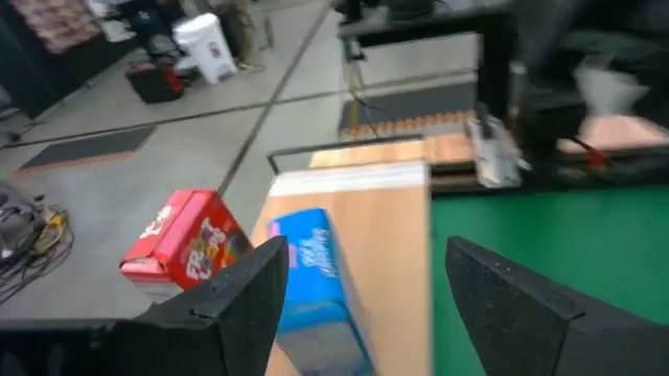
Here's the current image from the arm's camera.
How far should you strafe to line up with the red box at (193,240)? Use a full sentence. -> The left/right displacement of the red box at (193,240) relative to the tool tip is 10.7 centimeters to the left.
How far forward along the gripper's axis does the red box at (193,240) sit relative to the gripper's fingertips? Use a full sentence. -> The axial distance from the jaws to the red box at (193,240) is 10.5 centimeters.
